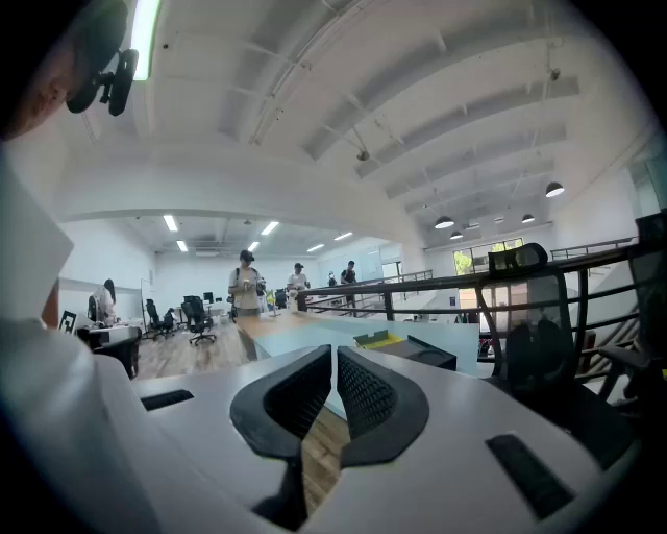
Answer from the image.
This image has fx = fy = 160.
- Does point column 281, row 207 appear closer to the camera than point column 389, row 211 in this picture? Format: JSON
- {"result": true}
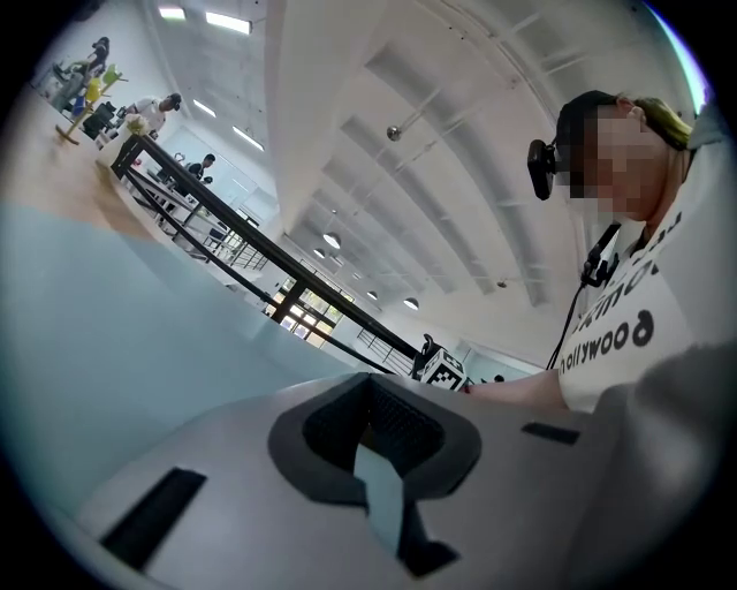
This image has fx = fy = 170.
- Does point column 513, row 195 appear closer to the camera than point column 514, row 243 in this picture? Format: JSON
- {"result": true}
